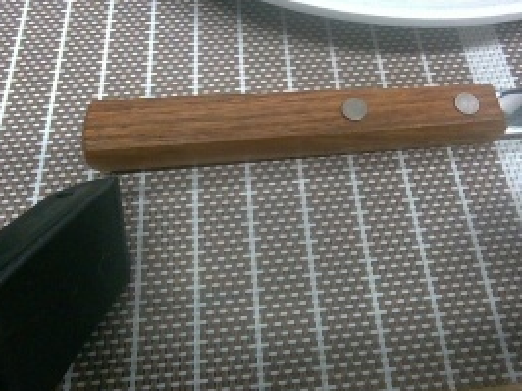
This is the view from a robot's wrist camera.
Which half of the frame is the worse place to drop a tool that must not touch the wooden handle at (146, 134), left or right?
(1) right
(2) left
(2) left

If the robot turns its camera a little to the right, does the wooden handle move toward the middle of the view?
(1) yes
(2) no
(2) no

